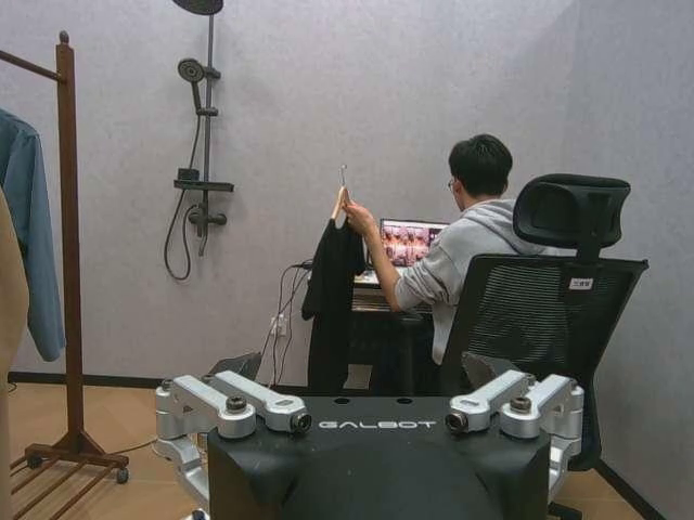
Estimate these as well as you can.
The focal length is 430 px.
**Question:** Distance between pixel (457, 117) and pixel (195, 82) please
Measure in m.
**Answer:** Roughly 1.29 metres.

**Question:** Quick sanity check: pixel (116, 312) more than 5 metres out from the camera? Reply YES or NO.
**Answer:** NO.

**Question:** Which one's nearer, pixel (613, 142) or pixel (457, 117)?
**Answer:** Pixel (613, 142).

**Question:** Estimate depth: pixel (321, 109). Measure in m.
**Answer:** Roughly 2.14 metres.

